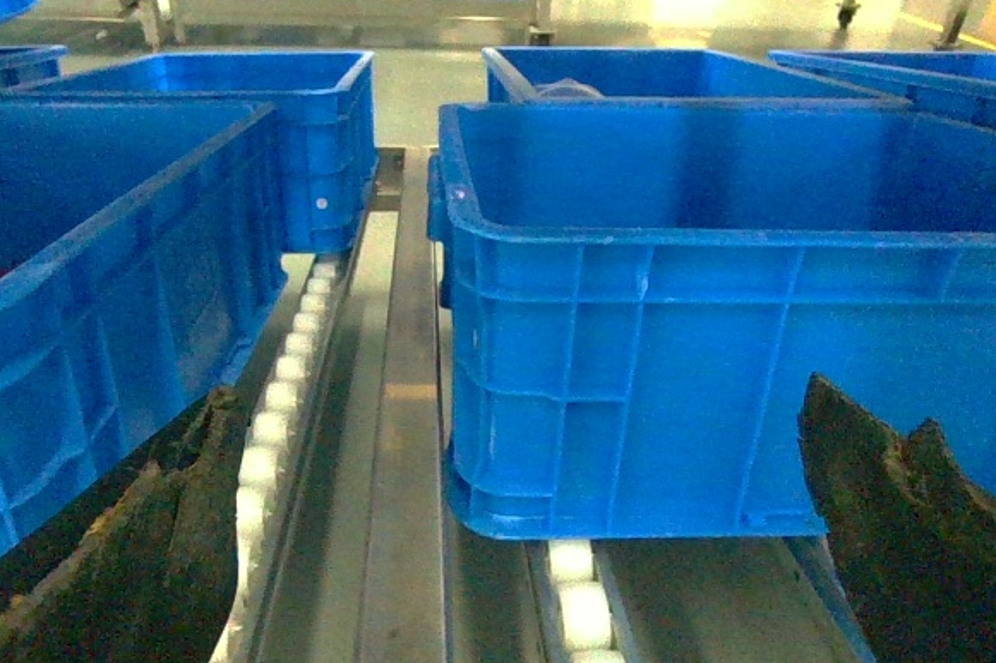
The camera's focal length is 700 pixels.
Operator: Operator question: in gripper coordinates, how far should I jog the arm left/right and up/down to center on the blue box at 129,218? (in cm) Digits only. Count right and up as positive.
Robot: -16.3, -7.5
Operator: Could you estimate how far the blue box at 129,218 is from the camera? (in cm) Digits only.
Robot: 32.2
